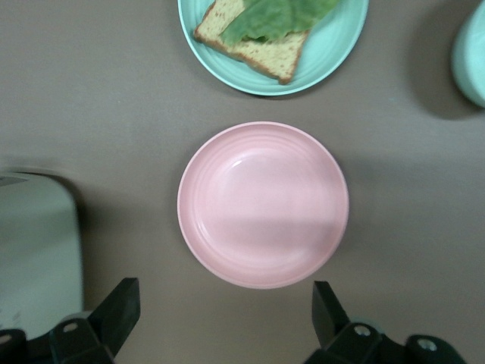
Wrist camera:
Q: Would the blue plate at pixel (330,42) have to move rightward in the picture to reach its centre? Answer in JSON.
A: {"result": "no"}
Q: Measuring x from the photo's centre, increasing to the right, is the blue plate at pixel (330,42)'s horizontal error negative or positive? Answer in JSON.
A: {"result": "positive"}
